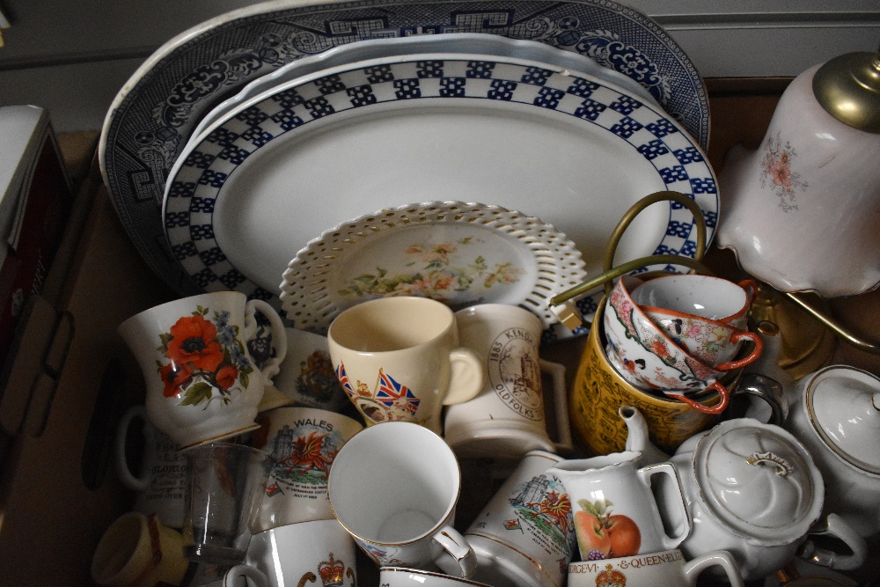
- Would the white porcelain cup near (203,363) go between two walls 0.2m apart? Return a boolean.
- True
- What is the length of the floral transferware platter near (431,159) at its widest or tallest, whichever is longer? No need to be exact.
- ~0.34m.
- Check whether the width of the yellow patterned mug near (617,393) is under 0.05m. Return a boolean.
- False
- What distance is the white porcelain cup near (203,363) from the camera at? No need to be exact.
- ~0.49m.
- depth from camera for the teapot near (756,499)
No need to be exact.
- ~0.45m.
